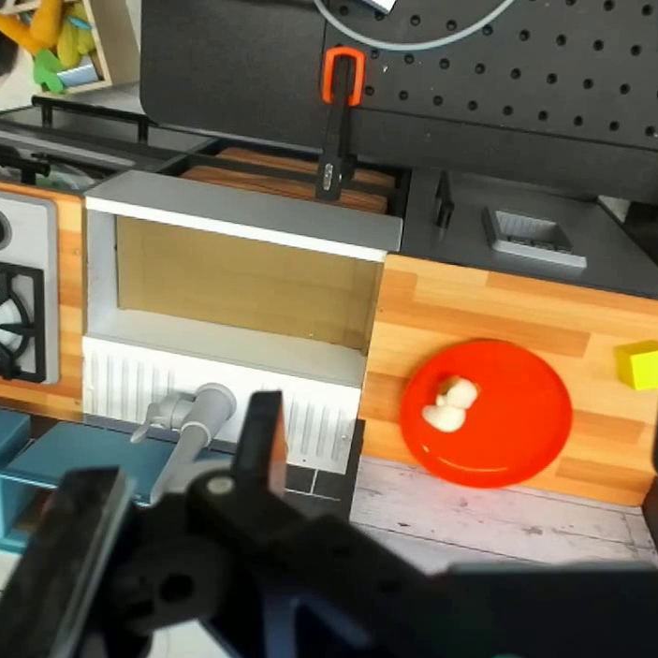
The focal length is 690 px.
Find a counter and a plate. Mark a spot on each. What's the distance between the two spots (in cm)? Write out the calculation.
Counter: pixel (591, 324), depth ≈ 71.5 cm
Plate: pixel (525, 421), depth ≈ 76.5 cm
Gap across the image ≈ 12.1 cm
Depth gap = 76.5 − 71.5 = 5.0 cm
Straight-line distance = √(gap across the image² + depth gap²) = √(12.1² + 5.0²) = 13.1 cm
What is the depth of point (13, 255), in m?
0.758
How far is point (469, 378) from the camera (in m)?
0.753
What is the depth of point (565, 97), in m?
0.635
